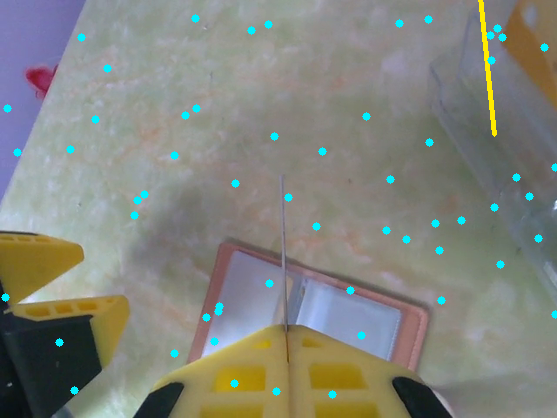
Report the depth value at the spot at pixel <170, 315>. approx. 29.5 centimetres
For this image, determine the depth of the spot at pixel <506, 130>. approx. 19.7 centimetres
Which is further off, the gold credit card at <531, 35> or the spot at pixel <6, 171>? the spot at pixel <6, 171>
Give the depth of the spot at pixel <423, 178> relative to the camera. approx. 21.6 centimetres
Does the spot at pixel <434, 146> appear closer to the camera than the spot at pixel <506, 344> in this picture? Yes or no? no
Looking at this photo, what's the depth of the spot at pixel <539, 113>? approx. 19.1 centimetres
